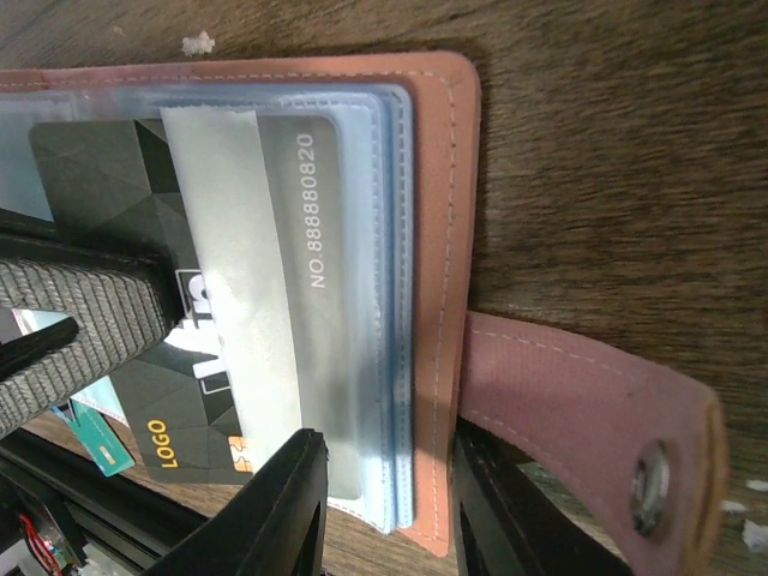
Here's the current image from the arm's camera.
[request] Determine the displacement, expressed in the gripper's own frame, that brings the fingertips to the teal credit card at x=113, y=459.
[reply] 13.5 cm to the left / 10.1 cm down / 9.8 cm forward
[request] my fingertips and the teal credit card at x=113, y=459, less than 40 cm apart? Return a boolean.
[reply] True
